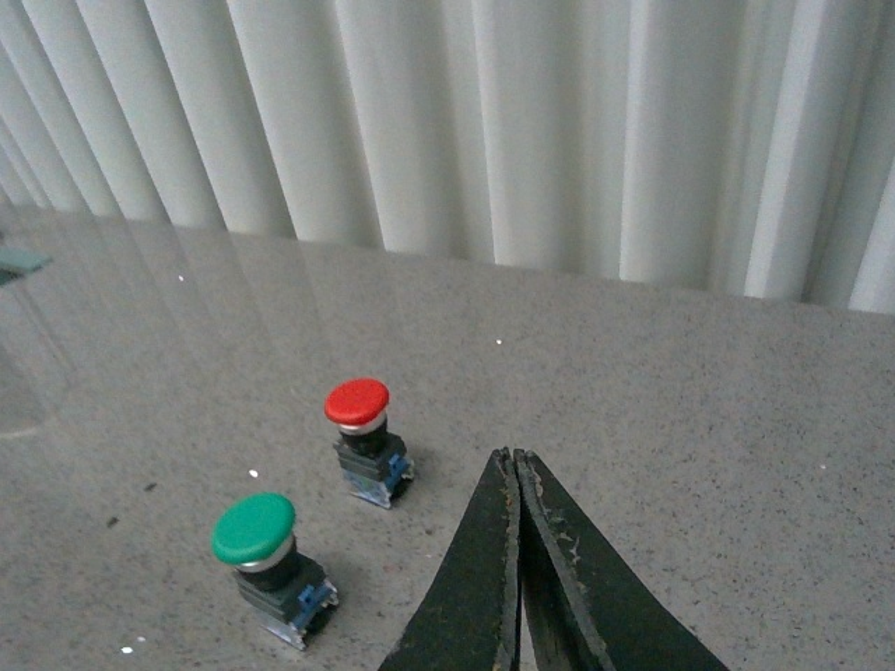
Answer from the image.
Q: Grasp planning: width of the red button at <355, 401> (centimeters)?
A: 4 cm or so.
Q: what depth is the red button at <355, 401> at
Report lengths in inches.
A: About 12 in.
